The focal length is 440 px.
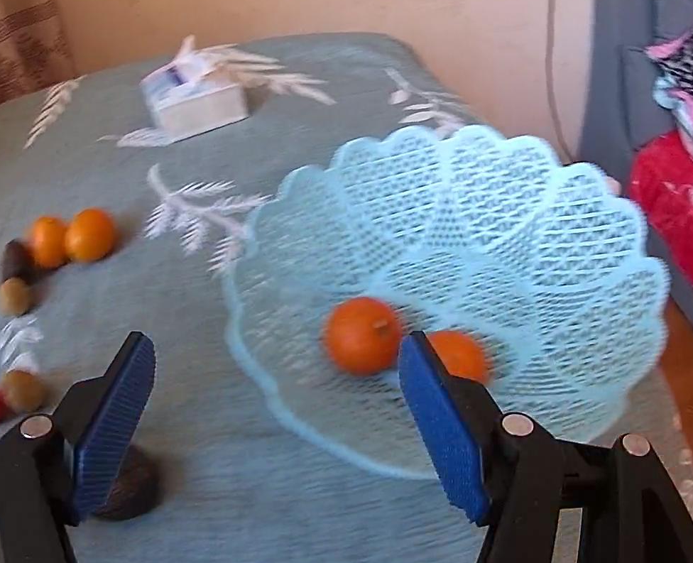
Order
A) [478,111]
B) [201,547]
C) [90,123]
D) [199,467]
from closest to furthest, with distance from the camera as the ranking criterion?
[201,547]
[199,467]
[90,123]
[478,111]

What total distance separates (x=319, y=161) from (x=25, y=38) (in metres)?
1.09

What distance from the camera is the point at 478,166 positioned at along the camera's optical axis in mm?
268

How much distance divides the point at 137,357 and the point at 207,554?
0.12 meters

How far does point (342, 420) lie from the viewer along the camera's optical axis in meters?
0.18

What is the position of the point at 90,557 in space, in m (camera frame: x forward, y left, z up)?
(0.144, 0.107, -0.132)

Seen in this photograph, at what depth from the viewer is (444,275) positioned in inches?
10.14

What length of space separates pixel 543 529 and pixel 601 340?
16.9 cm

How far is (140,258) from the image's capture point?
29.0 centimetres

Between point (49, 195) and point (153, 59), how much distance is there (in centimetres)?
30.6

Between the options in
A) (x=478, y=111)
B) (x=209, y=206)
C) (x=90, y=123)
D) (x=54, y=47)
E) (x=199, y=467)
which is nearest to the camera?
(x=199, y=467)

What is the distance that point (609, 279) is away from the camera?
20.3 centimetres

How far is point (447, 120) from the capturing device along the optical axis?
1.289 feet

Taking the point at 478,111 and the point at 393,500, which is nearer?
the point at 393,500

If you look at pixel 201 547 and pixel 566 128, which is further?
pixel 566 128

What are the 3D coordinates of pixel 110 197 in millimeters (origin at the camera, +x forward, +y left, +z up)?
(344, 210, 72)

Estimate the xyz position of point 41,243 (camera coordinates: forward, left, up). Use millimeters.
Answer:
(267, 224, 23)

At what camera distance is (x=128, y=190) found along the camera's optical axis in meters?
0.35

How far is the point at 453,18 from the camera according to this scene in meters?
1.10

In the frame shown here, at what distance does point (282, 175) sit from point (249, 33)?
93.4 centimetres

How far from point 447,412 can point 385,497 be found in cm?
11.4

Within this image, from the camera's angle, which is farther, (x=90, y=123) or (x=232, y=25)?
(x=232, y=25)

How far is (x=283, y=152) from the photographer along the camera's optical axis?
1.232ft
